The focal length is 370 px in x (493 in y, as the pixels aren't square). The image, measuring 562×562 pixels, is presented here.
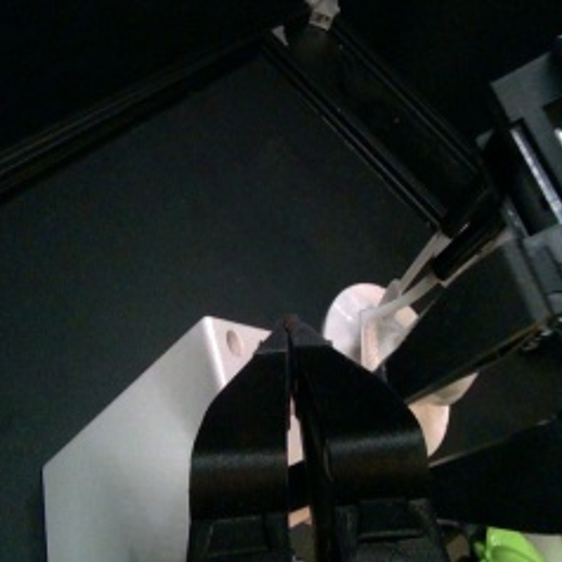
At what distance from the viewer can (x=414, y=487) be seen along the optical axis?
0.07m

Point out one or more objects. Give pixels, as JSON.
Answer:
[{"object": "cleaver", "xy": [145, 449]}]

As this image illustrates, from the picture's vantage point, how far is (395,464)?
0.07m

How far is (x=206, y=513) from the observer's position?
70 millimetres

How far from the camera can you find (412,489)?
73 mm

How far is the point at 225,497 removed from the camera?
2.76 inches

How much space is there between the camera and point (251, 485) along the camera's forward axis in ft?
0.23

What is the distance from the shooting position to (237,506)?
70 millimetres

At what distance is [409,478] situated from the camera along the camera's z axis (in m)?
0.07
